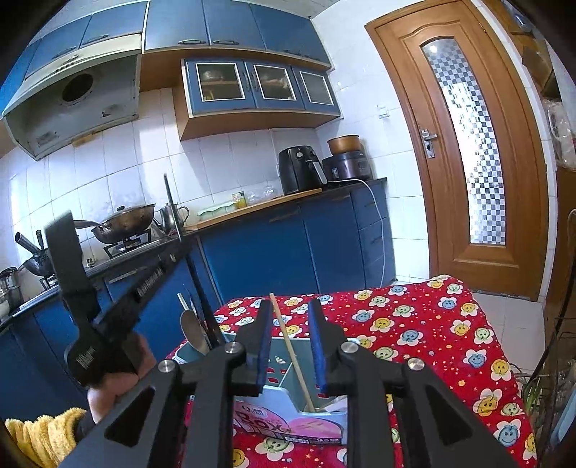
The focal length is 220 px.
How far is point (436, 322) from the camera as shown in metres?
0.280

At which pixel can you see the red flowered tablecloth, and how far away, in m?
(414, 324), 0.298 m

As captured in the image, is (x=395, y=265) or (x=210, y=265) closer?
(x=210, y=265)

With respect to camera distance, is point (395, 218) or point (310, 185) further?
point (395, 218)

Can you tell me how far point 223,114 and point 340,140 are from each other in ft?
2.487

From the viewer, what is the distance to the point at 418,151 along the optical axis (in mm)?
1089

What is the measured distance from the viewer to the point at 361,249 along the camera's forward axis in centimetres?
126.4

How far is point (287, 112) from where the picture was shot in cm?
115.2

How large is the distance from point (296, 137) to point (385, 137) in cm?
66.9

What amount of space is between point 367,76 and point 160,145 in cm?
141.6

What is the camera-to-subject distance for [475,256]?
99.8 cm

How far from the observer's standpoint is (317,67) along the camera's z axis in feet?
3.972

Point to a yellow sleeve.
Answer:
(40, 432)

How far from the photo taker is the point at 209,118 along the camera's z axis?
92.5 cm

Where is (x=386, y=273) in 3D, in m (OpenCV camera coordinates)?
(0.704, 0.164, 1.475)

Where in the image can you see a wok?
[126, 220]

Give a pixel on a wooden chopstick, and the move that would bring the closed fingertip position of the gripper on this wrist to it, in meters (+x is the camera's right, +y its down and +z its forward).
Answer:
[288, 342], offset (-0.001, 0.052, 0.071)

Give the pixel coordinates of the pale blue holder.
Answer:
(277,374)

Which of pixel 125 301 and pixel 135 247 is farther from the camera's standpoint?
pixel 135 247

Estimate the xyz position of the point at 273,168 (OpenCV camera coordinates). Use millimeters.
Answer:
(-106, -561, 1446)

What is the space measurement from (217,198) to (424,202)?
4.221 ft

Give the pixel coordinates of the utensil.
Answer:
(171, 205)

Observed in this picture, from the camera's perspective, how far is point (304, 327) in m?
0.386
